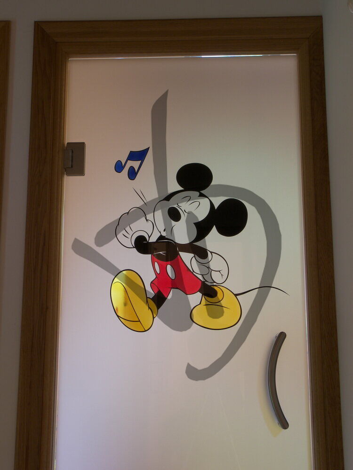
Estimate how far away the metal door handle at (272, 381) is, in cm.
182.4
